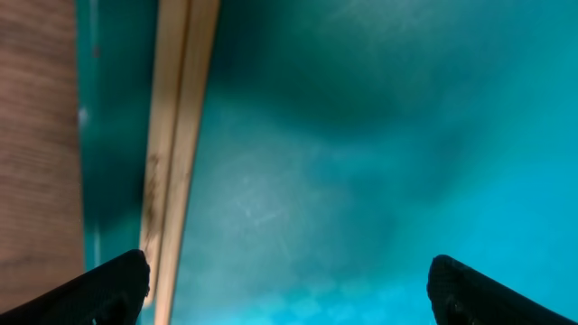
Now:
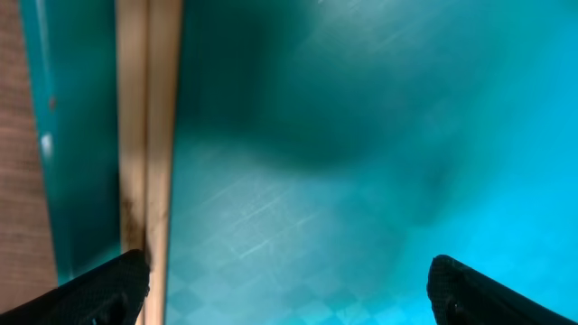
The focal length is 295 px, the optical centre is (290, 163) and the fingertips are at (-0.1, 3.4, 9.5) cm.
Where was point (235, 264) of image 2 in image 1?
[246, 231]
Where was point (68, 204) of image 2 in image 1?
[98, 157]
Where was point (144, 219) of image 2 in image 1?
[168, 176]
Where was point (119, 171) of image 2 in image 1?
[149, 121]
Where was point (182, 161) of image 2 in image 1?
[210, 120]
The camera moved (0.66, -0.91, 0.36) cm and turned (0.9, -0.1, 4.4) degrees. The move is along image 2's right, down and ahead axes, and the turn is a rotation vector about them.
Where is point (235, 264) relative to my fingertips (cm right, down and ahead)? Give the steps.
In image 1: (246, 231)
Lens distortion: small
With the camera's turn undone = (246, 231) rotated by (-0.9, 0.1, -4.4) degrees = (252, 239)
Shift in y = 239 - 264 = -25 px
Pixels from centre = 239 - 163 = 76 px
Depth = (focal length * move down - pixels from centre * move ahead) / shift = (295 * (-0.91) - 76 * 0.36) / (-25) = (-268.45 - 27.36) / (-25) = -295.81 / (-25) = 11.8 cm
Right of the camera = (x - centre x) * depth / focal length = (235 - 290) * 11.8 / 295 = -2.2 cm
Down from the camera = (y - centre y) * depth / focal length = (264 - 163) * 11.8 / 295 = 4.0 cm
Offset = (right, down, depth) - fingertips = (-2.2, 4.0, 11.8) - (-0.1, 3.4, 9.5) = (-2.1, 0.6, 2.3) cm
Is that point where the fingertips would close? no
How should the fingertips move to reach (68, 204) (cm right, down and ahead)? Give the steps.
In image 1: (98, 157)
Lens distortion: small
With the camera's turn undone = (98, 157) rotated by (-0.9, 0.1, -4.4) degrees = (99, 176)
Shift in x = 99 - 68 = 31 px
Pixels from centre = 99 - 290 = -191 px
Depth = (focal length * move right - pixels from centre * move ahead) / shift = (295 * 0.66 - (-191) * 0.36) / 31 = (194.7 - (-68.76)) / 31 = 263.46 / 31 = 8.5 cm
Right of the camera = (x - centre x) * depth / focal length = (68 - 290) * 8.5 / 295 = -6.4 cm
Down from the camera = (y - centre y) * depth / focal length = (204 - 163) * 8.5 / 295 = 1.2 cm
Offset = (right, down, depth) - fingertips = (-6.4, 1.2, 8.5) - (-0.1, 3.4, 9.5) = (-6.3, -2.2, -1.0) cm
Is that point where the fingertips would close? no
